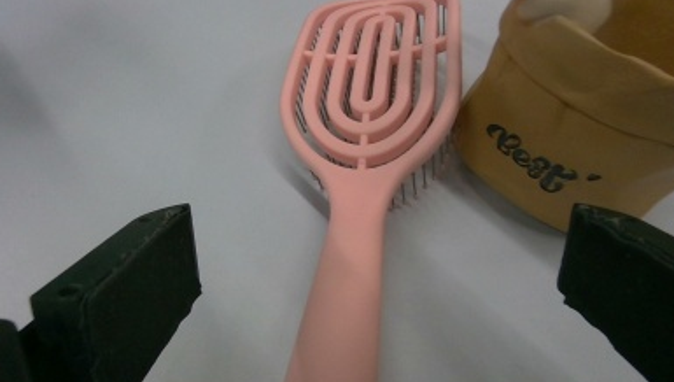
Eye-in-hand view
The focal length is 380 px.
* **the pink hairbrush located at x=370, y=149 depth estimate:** 141 mm
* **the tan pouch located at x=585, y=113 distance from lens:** 105 mm
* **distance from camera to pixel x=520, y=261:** 144 mm
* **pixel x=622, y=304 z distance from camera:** 75 mm
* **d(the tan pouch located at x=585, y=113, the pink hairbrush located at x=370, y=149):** 68 mm
